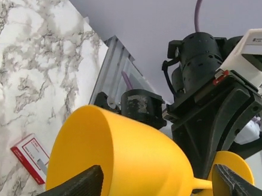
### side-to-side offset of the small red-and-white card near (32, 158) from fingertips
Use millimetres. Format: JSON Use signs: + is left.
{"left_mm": 189}

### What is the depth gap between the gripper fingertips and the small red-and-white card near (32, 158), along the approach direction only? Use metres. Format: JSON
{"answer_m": 0.14}

